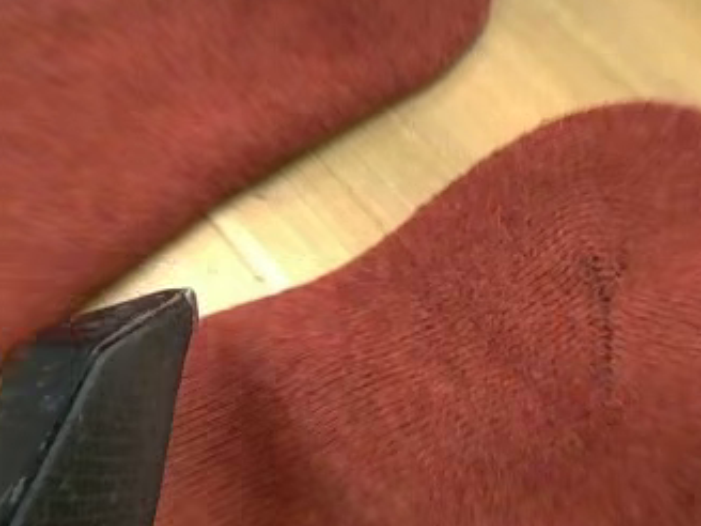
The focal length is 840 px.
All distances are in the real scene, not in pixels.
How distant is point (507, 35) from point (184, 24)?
5.7cm

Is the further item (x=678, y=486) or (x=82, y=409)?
(x=678, y=486)

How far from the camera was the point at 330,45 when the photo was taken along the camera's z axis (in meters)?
0.147

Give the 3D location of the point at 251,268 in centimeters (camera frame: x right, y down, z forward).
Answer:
(-1.6, 0.1, 13.6)

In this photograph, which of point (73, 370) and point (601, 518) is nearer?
point (73, 370)

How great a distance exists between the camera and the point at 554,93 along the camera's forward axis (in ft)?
0.464

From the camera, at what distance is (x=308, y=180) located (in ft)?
0.466

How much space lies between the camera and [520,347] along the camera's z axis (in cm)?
11.9

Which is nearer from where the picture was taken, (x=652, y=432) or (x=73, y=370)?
(x=73, y=370)

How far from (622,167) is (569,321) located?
0.029 metres

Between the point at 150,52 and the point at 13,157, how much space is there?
0.028m

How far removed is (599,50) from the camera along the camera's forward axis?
0.474ft

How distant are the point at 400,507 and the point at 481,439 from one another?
0.047 feet

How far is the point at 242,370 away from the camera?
0.122 m

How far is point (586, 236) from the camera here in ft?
0.409

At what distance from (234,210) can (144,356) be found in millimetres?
57

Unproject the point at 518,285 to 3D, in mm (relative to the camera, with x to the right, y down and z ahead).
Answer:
(25, 3, 122)

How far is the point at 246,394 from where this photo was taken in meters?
0.121

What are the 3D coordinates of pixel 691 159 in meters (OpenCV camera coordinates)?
(0.055, -0.017, 0.130)

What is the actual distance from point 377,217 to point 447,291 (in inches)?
0.78

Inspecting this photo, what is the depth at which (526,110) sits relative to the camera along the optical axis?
0.141 metres
